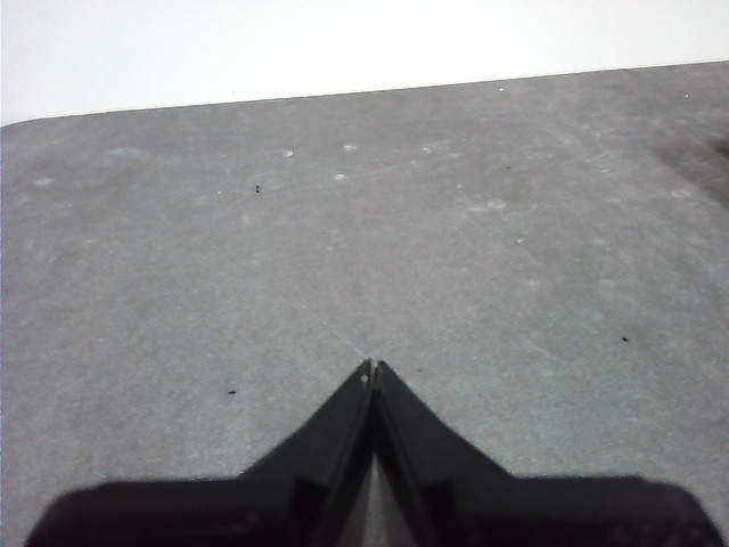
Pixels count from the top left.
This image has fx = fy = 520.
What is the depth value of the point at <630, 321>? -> 303 mm
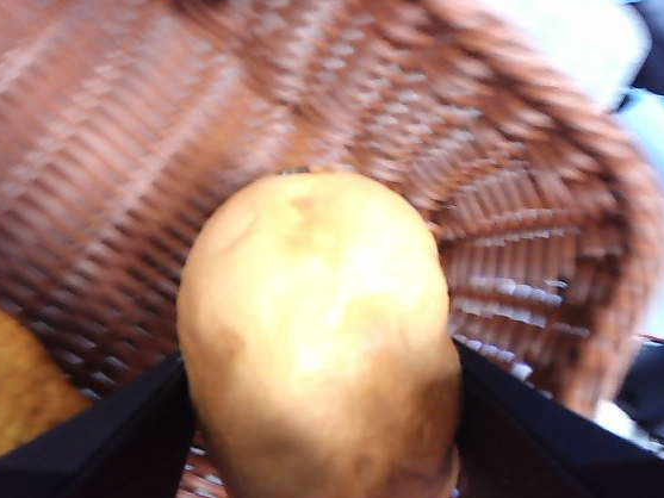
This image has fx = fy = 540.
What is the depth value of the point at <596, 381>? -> 177 mm
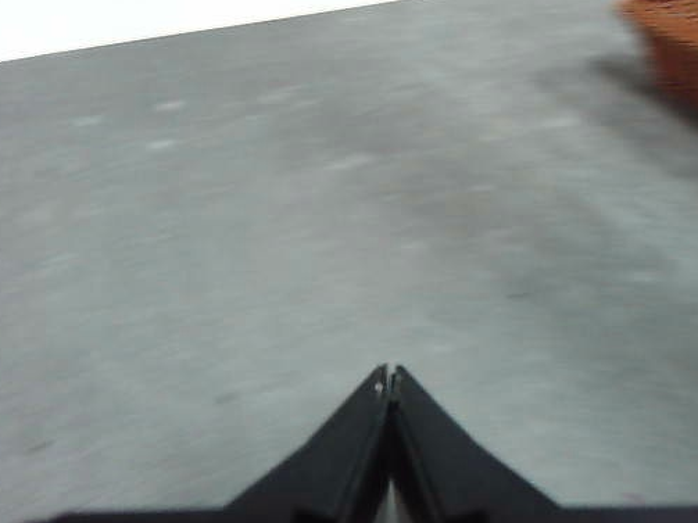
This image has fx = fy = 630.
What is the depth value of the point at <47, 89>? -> 574 mm
